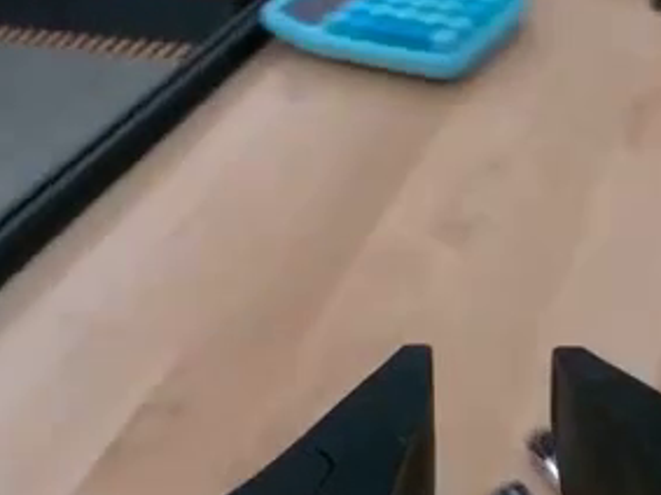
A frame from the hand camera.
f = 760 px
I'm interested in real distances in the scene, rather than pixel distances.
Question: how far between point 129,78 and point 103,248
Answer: About 221.2cm.

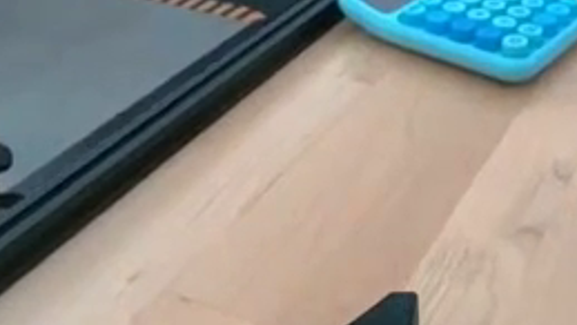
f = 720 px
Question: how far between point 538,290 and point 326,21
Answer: About 28.1cm.

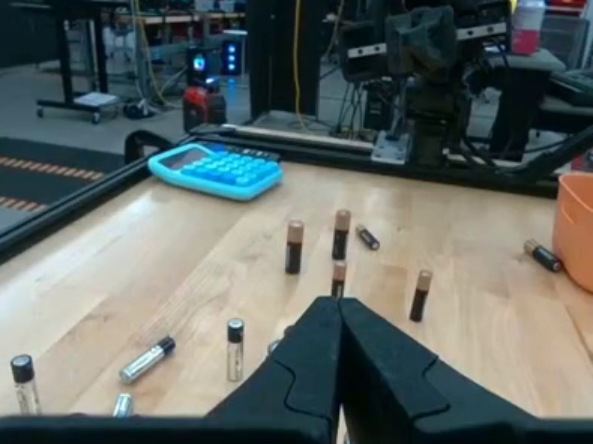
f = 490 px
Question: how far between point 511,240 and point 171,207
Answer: About 38.8cm.

